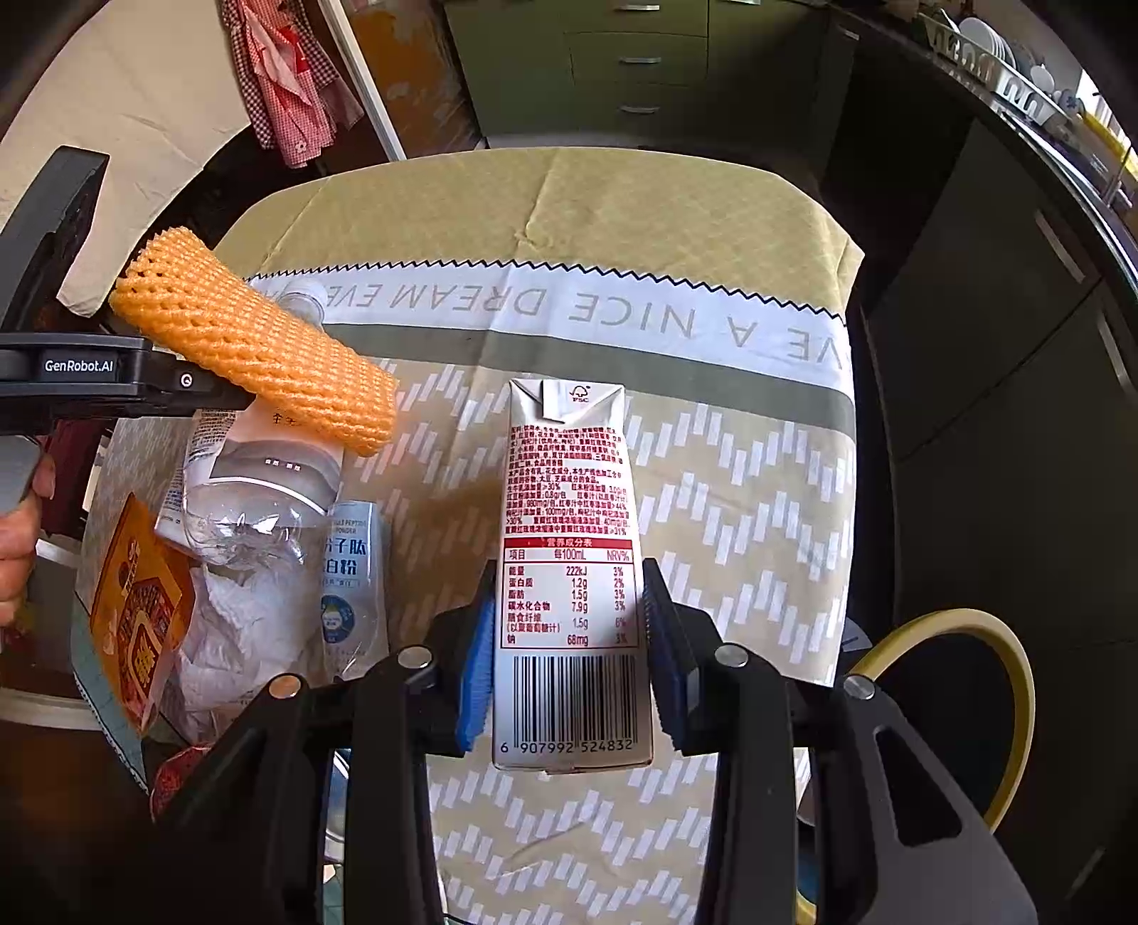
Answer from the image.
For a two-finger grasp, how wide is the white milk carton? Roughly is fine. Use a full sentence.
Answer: A gripper closing on the white milk carton needs an opening of about 3cm.
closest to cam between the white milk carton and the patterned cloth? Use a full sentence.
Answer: Between the white milk carton and the patterned cloth, the one closer to the camera is the white milk carton.
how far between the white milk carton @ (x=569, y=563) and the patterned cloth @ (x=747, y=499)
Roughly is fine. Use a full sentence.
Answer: From the white milk carton to the patterned cloth it is 10cm.
